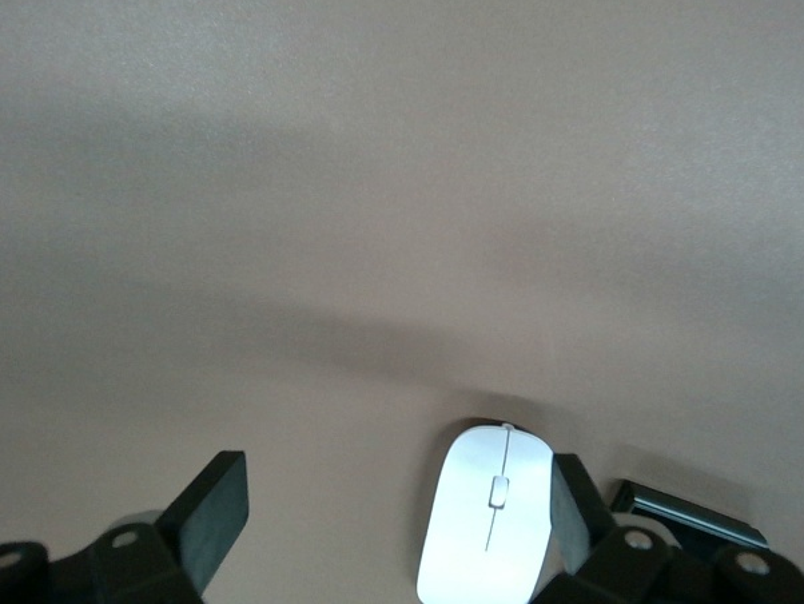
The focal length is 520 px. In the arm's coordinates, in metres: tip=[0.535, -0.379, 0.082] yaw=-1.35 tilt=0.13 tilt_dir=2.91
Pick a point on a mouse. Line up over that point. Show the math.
Mouse: at (490, 527)
Spot straight below the gripper: (420, 380)
Gap right in the picture ≈ 0.033 m
Gap up in the picture ≈ -0.063 m
Picture right, in the arm's axes = (cos(yaw), sin(yaw)) = (cos(-1.35), sin(-1.35)) = (0.219, -0.976)
Picture up, in the arm's axes = (-sin(yaw), cos(yaw)) = (0.976, 0.219)
Move = gap right × picture right + gap up × picture up = 0.033 × (0.219, -0.976) + (-0.063) × (0.976, 0.219) = (-0.054, -0.046) m
New position = tip + move = (0.535, -0.379) + (-0.054, -0.046) = (0.481, -0.425) m
Distance to move = √((-0.054)² + (-0.046)²) = 0.071 m
Lined up before moving (within 0.02 m)? 0.071 ≥ 0.02, so no
